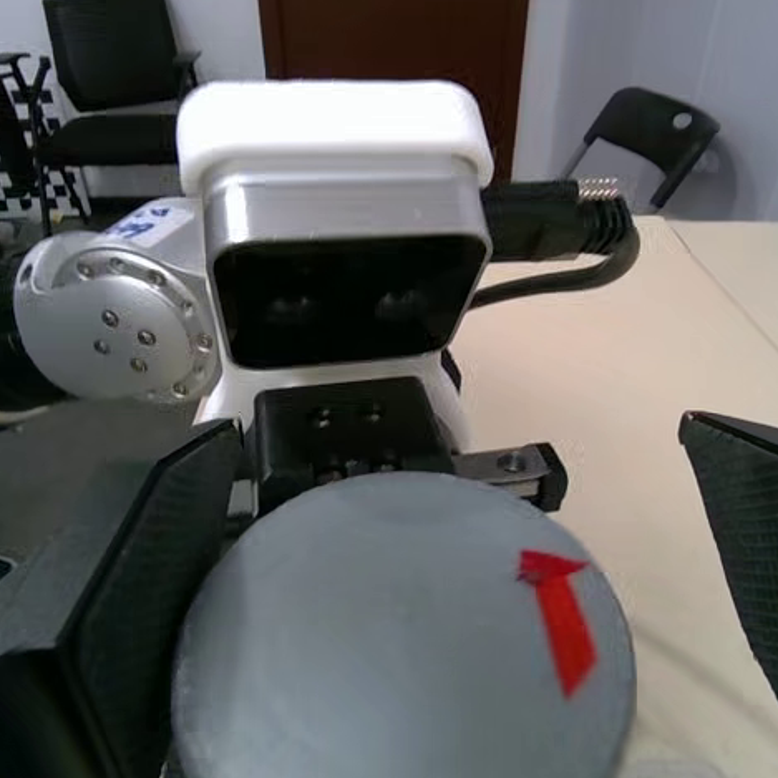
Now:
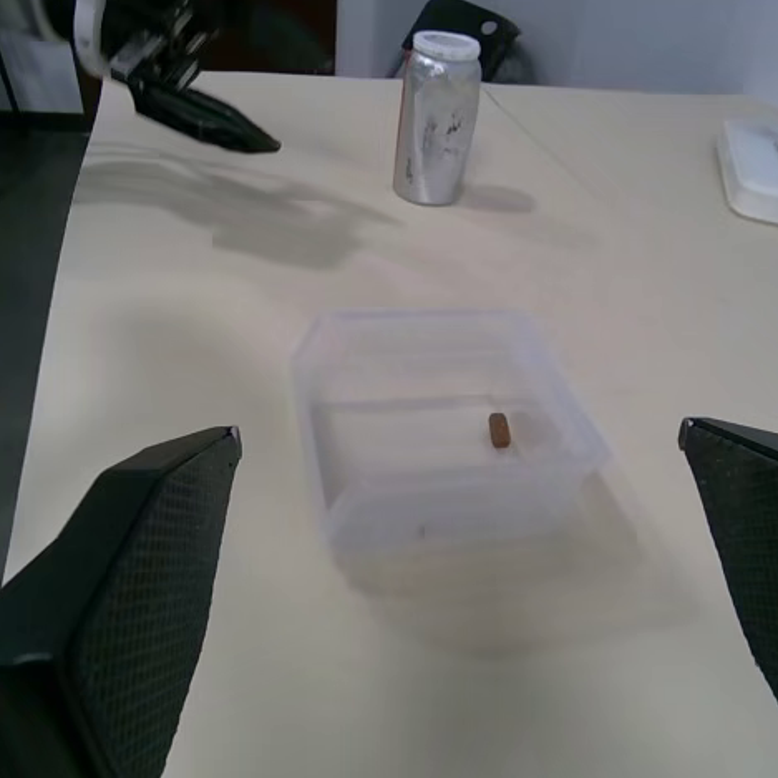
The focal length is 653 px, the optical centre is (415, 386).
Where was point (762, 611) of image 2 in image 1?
on the gripper
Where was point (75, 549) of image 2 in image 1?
on the gripper
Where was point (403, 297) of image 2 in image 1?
hidden
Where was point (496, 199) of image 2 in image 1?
hidden
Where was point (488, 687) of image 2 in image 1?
out of view
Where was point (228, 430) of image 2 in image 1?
on the gripper
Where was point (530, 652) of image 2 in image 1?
out of view
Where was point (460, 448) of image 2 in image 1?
out of view
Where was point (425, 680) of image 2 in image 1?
out of view
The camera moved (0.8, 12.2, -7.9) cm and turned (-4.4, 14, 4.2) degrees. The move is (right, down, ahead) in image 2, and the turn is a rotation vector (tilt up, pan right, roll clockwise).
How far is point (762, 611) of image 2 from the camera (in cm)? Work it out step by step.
In image 1: it moves with the camera, so can't triangulate
Depth by eye ~ 8.0 cm
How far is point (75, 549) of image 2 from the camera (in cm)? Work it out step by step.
In image 1: it moves with the camera, so can't triangulate
Depth by eye ~ 6.3 cm
